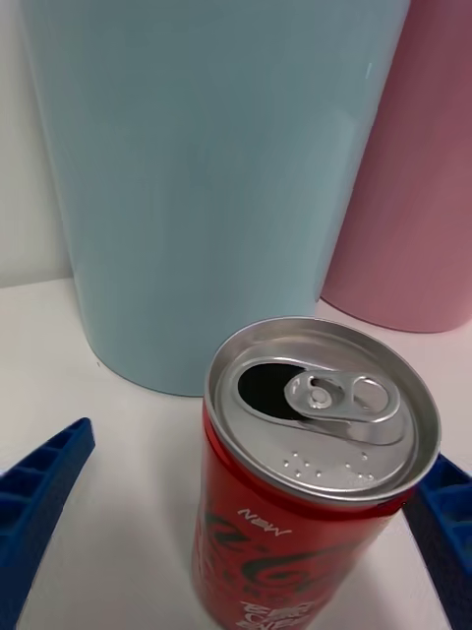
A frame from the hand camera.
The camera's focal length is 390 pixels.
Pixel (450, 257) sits 0.243m from the camera.
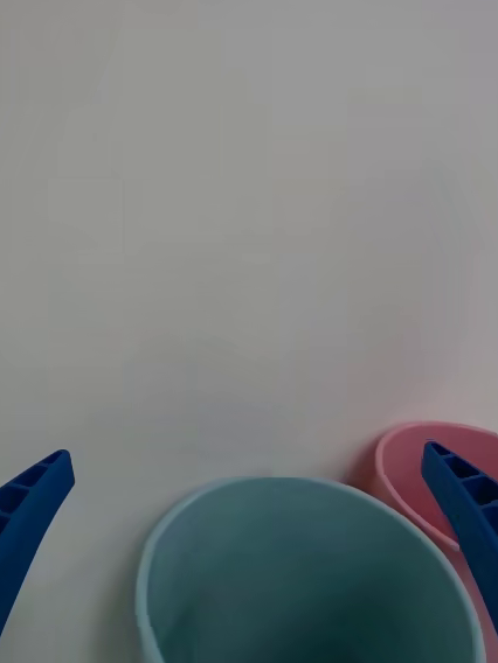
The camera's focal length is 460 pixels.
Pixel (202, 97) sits 0.202m from the camera.
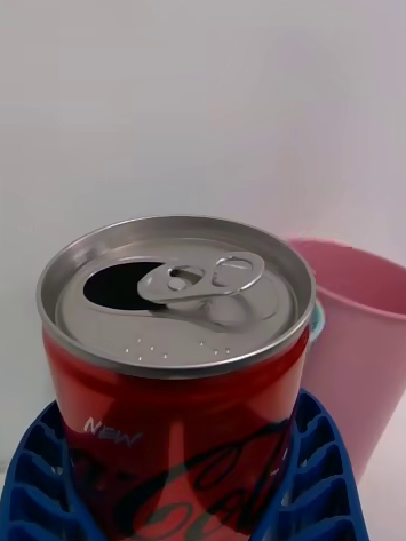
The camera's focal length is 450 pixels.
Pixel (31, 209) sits 0.323m from the camera.
